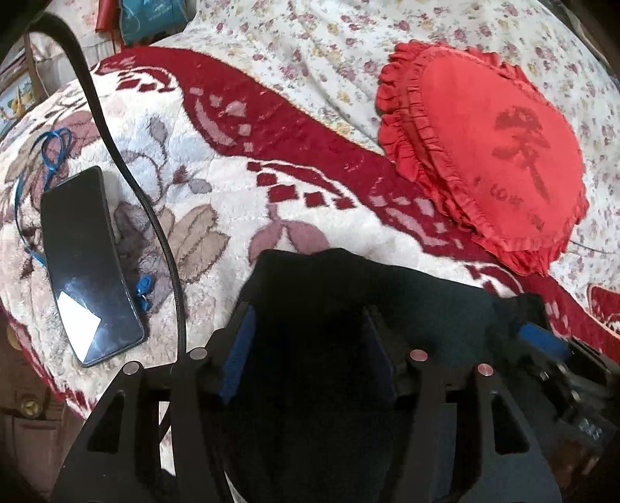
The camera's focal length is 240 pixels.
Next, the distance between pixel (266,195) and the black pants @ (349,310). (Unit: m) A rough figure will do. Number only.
0.14
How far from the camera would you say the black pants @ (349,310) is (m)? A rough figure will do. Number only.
0.12
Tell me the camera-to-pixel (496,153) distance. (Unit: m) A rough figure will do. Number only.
0.20
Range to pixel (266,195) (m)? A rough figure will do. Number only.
0.22
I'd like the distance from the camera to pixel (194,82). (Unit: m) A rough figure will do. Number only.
0.22
